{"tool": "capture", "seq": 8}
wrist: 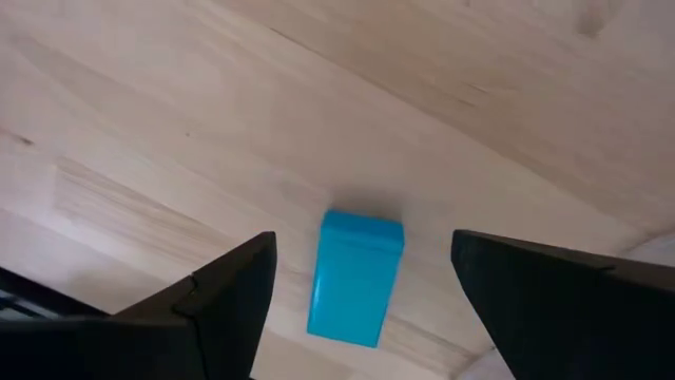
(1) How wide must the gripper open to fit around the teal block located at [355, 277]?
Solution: roughly 0.03 metres
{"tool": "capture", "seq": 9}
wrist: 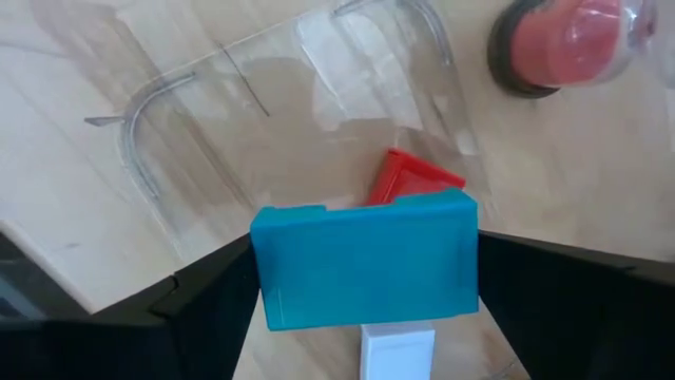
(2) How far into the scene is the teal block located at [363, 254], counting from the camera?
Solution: roughly 0.09 metres
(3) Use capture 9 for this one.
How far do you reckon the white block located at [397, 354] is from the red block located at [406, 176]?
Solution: roughly 0.09 metres
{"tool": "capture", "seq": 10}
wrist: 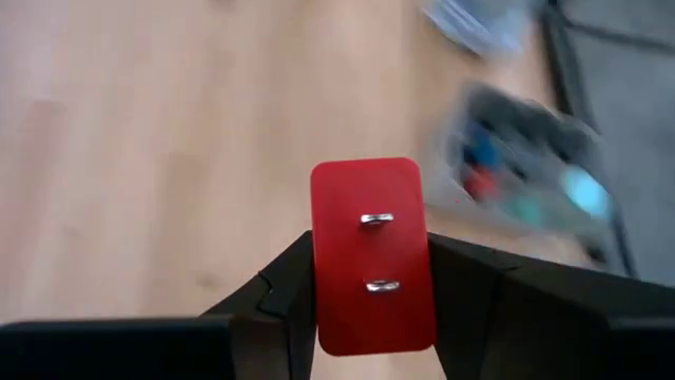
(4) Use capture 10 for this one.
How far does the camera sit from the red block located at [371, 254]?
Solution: roughly 0.08 metres
